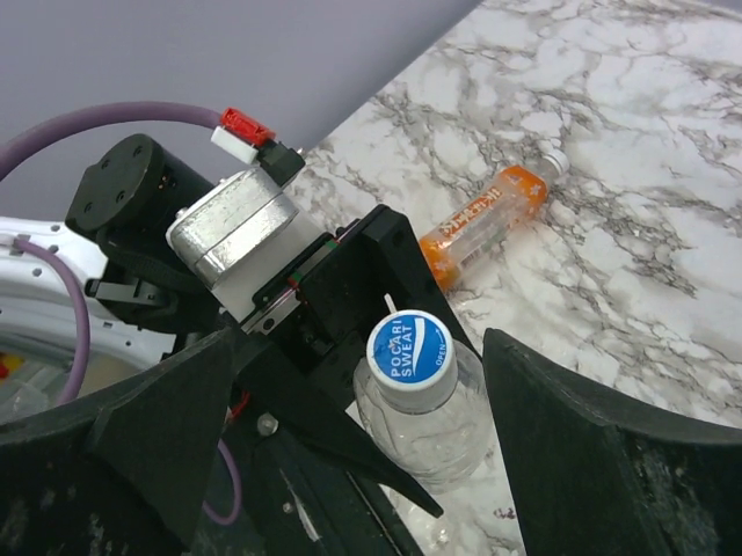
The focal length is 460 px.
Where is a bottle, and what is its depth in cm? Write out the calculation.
Pixel: (478, 226)
Endpoints: (479, 195), (509, 229)
Size in pixels = sqrt((509 - 479)^2 + (229 - 195)^2) = 45 px
Real size: about 5.2 cm
Depth = focal length * real size / size in pixels = 460 * 5.2 / 45 = 53.2 cm
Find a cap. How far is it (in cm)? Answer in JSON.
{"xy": [410, 356], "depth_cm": 15.1}
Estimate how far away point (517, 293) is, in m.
0.528
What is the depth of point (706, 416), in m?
0.413
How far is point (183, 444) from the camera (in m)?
0.110
